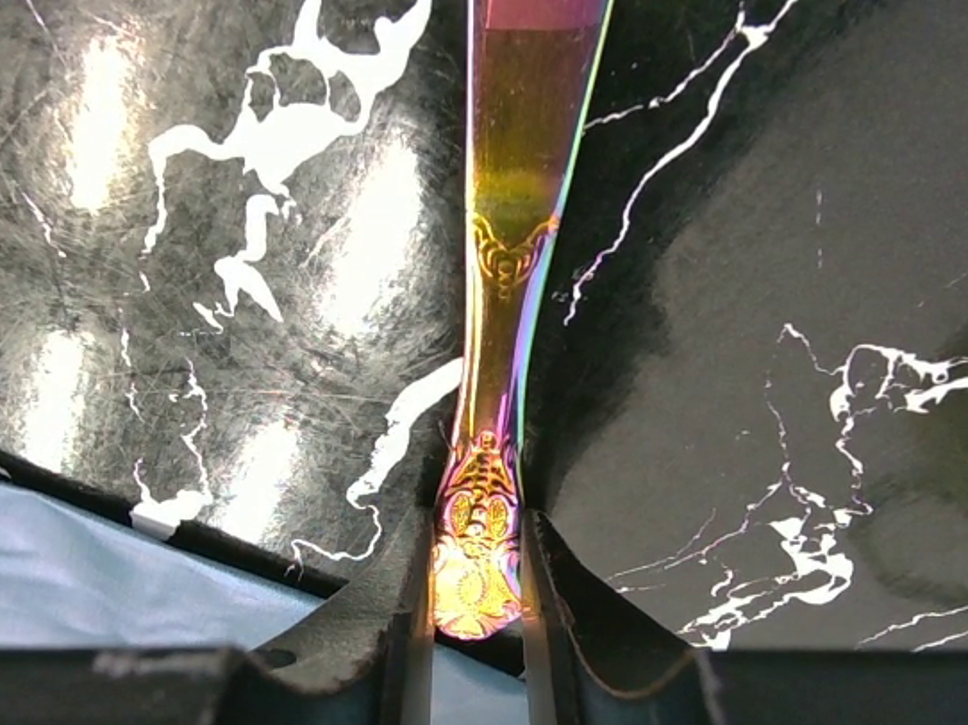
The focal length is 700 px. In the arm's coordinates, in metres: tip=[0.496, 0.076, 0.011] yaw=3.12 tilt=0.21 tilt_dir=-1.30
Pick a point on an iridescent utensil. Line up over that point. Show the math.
Iridescent utensil: pixel (534, 43)
Spot straight below the gripper: (479, 521)
Error right in the image ≈ 0.009 m
Error up in the image ≈ 0.091 m
Image right, in the arm's axes = (cos(yaw), sin(yaw)) = (cos(3.12), sin(3.12)) = (-1.000, 0.022)
Image up, in the arm's axes = (-sin(yaw), cos(yaw)) = (-0.022, -1.000)
Move = error right · image right + error up · image up = 0.009 · (-1.000, 0.022) + 0.091 · (-0.022, -1.000) = (-0.011, -0.091) m
Target = tip + move = (0.496, 0.076) + (-0.011, -0.091) = (0.485, -0.015) m
Distance to move = √((-0.011)² + (-0.091)²) = 0.092 m
Already lined up (within 0.02 m)? 0.092 ≥ 0.02, so no
